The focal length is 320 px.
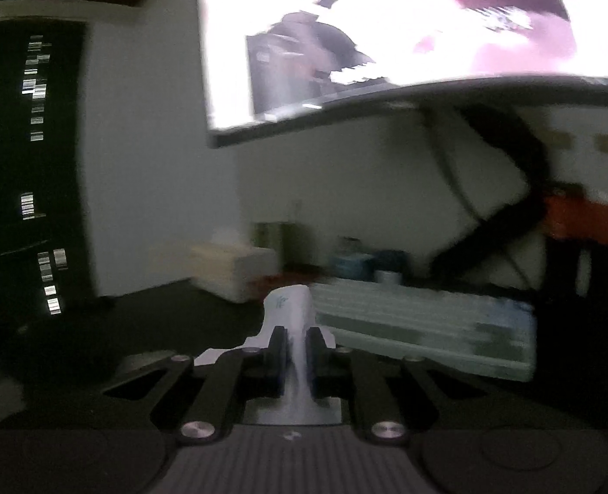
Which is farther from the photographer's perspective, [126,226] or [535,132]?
[126,226]

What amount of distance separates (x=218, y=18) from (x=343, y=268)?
0.465 meters

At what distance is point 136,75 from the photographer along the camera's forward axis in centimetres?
114.4

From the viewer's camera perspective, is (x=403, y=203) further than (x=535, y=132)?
Yes

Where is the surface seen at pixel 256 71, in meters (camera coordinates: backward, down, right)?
(-0.406, -0.248, -0.064)

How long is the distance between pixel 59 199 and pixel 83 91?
1.532 ft

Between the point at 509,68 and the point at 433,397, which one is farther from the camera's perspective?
the point at 509,68

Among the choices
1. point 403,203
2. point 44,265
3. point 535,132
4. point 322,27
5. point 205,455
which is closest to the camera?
point 205,455

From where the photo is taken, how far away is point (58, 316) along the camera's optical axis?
0.422 metres

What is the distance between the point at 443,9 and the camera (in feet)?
0.800

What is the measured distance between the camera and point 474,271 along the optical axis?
1.620 feet

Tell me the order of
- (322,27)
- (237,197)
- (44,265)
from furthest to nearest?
(44,265) → (237,197) → (322,27)

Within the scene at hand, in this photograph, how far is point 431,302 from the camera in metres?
0.366

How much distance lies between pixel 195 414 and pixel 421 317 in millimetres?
323

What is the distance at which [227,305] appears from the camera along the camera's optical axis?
485 mm

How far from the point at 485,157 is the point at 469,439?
0.534 metres

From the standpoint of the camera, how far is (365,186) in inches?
24.69

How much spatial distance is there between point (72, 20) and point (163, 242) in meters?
1.144

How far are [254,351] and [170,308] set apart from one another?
42.8 cm

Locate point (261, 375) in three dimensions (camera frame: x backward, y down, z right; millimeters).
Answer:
(-85, 36, -12)

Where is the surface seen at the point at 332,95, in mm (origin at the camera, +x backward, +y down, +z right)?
(-349, -176, 34)

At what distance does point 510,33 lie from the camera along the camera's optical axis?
0.696 feet

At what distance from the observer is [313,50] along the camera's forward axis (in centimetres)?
34.8
